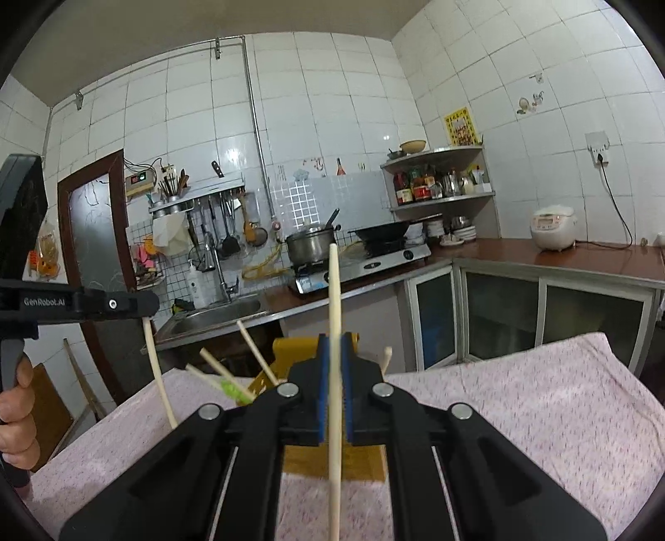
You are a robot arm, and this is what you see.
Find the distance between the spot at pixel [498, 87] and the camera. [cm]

It's roughly 101.7 cm from the lens.

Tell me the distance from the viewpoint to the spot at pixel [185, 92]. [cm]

116.5 cm.

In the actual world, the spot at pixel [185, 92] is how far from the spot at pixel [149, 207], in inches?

I'd say 32.8 in.

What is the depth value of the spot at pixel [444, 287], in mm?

1235 mm from the camera.

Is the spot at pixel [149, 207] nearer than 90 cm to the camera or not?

no

